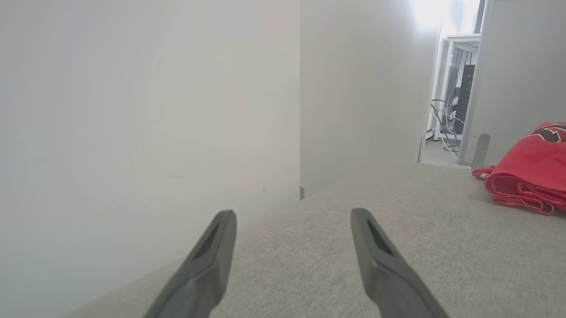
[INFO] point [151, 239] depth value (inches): 13.5
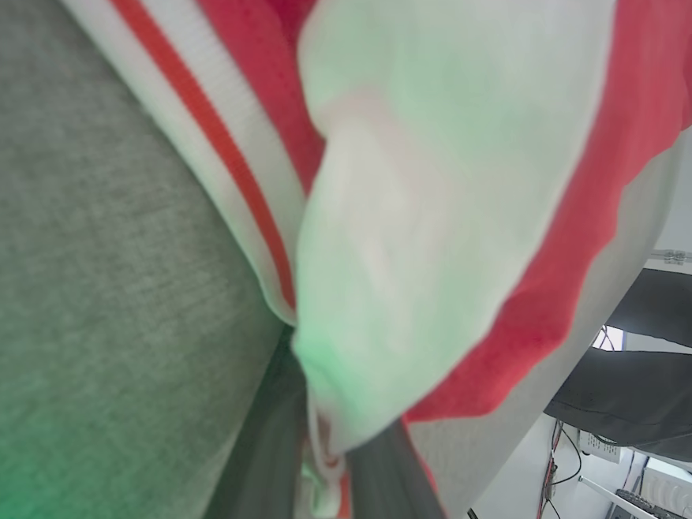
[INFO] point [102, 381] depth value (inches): 2.5
